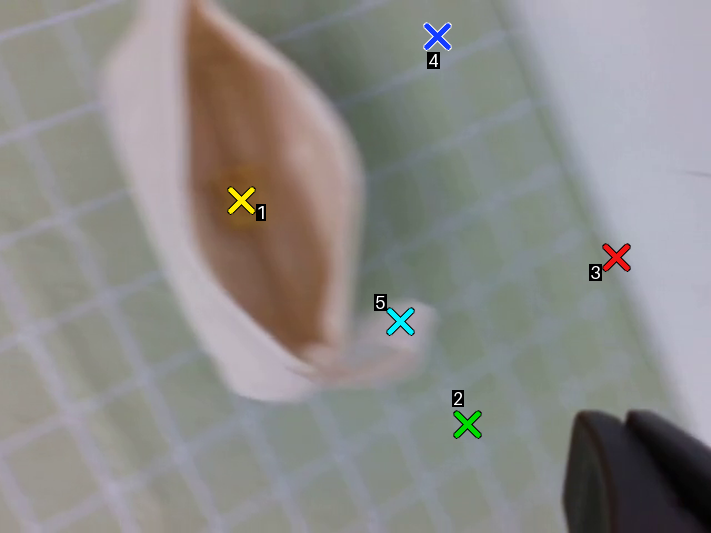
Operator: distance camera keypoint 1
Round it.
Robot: It's roughly 41 cm from the lens.
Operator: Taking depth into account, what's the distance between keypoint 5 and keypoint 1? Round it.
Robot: Around 13 cm.
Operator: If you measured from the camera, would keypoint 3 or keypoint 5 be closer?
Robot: The closer one is keypoint 5.
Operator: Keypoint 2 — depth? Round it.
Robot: Its depth is about 47 cm.
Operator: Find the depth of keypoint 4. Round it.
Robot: I'd estimate 48 cm.
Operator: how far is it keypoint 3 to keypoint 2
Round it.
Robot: My estimate is 18 cm.
